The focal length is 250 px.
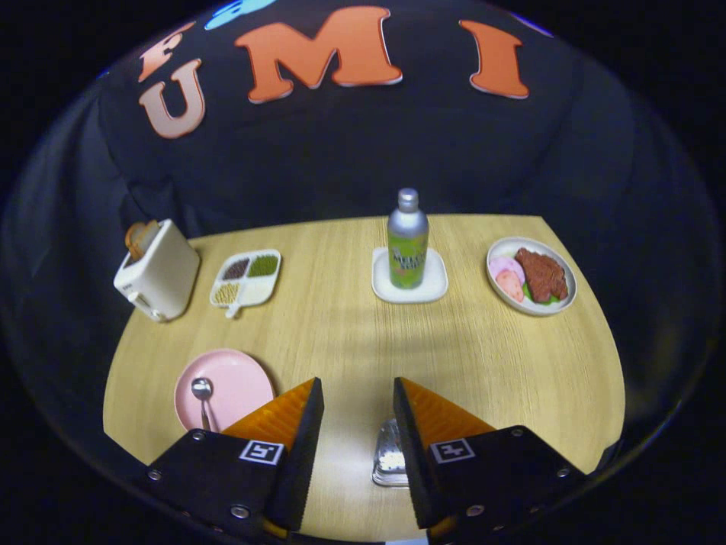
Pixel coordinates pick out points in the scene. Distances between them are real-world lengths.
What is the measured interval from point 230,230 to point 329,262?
1.627ft

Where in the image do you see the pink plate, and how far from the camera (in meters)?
[238, 380], 0.332 meters

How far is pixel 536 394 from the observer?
0.258 m

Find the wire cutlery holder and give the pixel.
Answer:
(390, 455)

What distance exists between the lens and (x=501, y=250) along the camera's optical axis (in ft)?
1.507

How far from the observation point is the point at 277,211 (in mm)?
705

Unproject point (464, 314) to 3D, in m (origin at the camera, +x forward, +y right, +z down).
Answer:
(0.384, 0.169, 0.077)

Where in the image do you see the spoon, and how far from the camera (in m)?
(202, 393), 0.305 m

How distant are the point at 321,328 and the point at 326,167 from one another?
0.450 m

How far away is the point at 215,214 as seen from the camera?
72.7cm

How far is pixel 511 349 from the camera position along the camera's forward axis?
321 millimetres

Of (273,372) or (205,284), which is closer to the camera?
(273,372)

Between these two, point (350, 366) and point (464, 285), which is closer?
point (350, 366)

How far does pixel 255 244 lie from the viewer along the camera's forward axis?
2.021 ft

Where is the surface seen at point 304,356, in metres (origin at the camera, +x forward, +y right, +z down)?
(0.367, -0.092, 0.152)

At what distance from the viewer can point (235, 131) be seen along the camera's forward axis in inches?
19.15

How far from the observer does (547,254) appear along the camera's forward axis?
42.8 centimetres

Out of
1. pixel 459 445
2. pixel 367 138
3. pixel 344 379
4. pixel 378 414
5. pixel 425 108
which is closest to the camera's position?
pixel 459 445

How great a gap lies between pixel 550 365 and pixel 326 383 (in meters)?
0.356

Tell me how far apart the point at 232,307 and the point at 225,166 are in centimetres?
47.4
